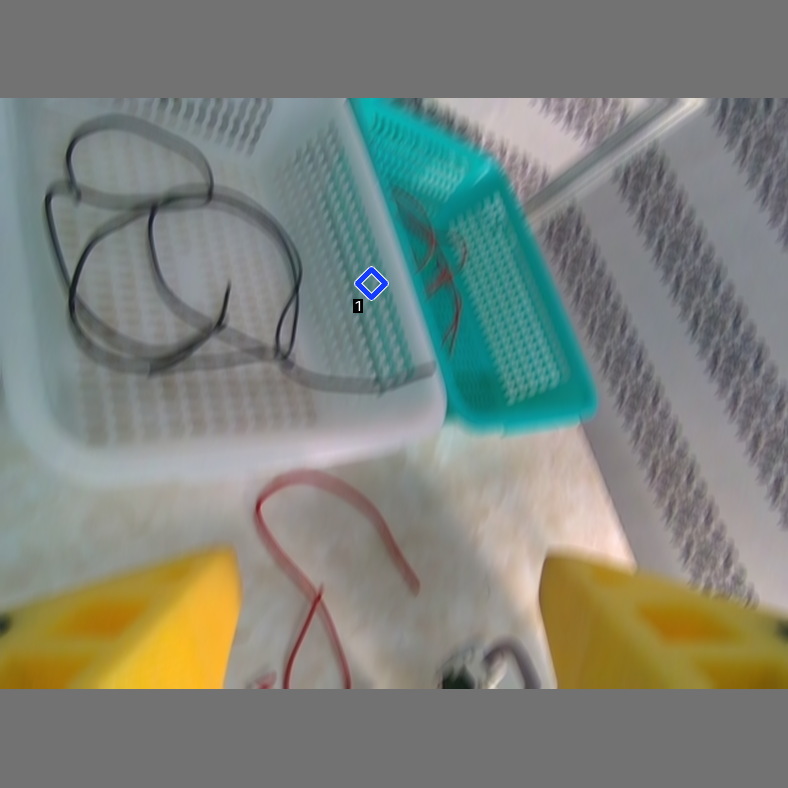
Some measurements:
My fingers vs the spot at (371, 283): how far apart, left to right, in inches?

0.6 inches left

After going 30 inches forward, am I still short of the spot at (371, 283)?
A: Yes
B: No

B

